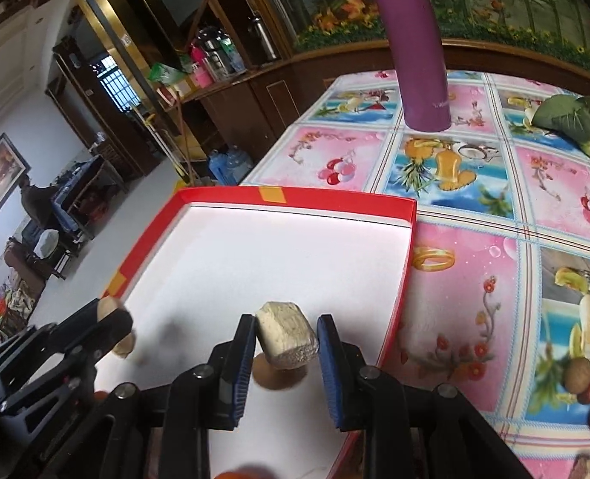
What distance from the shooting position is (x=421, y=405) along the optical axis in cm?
6.0

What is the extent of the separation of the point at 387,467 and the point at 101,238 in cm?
331.5

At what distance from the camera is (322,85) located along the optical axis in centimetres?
113.5

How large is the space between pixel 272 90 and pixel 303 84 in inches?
6.33

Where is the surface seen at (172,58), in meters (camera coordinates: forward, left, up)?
(1.439, 0.879, 1.368)

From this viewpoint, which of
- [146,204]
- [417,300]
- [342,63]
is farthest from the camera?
[146,204]

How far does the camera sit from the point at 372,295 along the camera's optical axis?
159 millimetres

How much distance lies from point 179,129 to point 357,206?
1.965 m

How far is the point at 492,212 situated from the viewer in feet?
0.553

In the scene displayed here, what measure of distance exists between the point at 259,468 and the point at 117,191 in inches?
169.92

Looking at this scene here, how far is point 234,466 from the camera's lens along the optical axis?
109mm

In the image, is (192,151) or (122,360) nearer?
(122,360)

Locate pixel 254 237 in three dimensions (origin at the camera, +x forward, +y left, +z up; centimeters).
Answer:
(22.7, 3.6, 0.2)

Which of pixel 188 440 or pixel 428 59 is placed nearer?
pixel 188 440

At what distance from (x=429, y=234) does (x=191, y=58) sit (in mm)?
1953

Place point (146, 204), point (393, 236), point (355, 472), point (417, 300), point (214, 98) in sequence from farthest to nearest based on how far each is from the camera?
point (146, 204) → point (214, 98) → point (393, 236) → point (417, 300) → point (355, 472)

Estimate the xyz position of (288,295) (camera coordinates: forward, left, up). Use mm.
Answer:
(179, 5, -39)

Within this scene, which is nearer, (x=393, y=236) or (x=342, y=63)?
(x=393, y=236)

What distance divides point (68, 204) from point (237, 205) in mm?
3386

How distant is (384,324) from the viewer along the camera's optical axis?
0.475ft

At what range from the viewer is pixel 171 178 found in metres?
2.589

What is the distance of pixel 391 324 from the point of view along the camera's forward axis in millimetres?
126

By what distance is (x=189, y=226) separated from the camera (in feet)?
0.895
